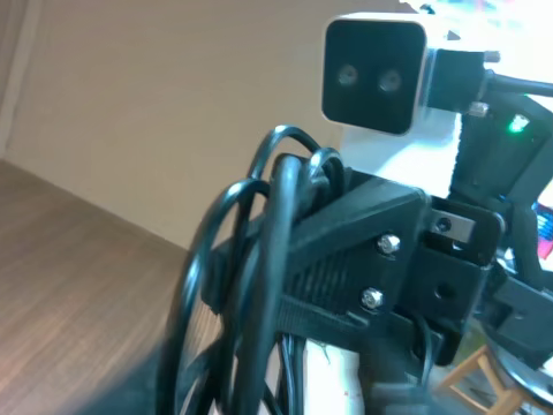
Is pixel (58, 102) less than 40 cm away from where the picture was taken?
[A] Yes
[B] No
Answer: [B] No
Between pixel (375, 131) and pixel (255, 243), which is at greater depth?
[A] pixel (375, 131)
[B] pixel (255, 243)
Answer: [A] pixel (375, 131)
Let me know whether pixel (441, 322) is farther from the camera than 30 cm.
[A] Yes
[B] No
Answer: [B] No
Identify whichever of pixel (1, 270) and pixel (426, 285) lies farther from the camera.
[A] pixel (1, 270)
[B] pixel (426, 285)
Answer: [A] pixel (1, 270)
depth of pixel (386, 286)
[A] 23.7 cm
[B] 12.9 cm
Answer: [B] 12.9 cm
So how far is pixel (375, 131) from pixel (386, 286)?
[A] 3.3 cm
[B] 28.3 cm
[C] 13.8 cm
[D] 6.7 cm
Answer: [D] 6.7 cm
